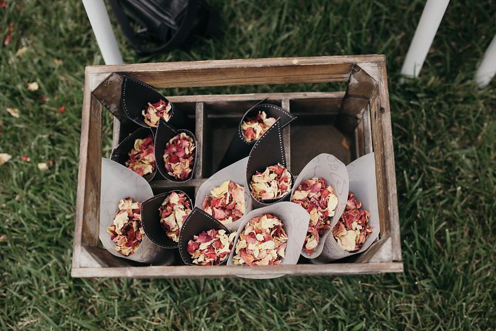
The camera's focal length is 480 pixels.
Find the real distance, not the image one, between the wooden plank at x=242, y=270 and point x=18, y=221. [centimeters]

54.8

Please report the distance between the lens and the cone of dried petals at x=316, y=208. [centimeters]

67.4

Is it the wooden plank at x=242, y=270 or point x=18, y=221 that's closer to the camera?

wooden plank at x=242, y=270

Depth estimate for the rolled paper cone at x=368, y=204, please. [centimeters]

69.5

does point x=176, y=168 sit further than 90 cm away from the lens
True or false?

False.

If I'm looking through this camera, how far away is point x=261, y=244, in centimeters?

66.1

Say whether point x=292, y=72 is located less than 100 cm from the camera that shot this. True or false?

True.

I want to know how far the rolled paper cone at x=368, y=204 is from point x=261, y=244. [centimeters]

17.0

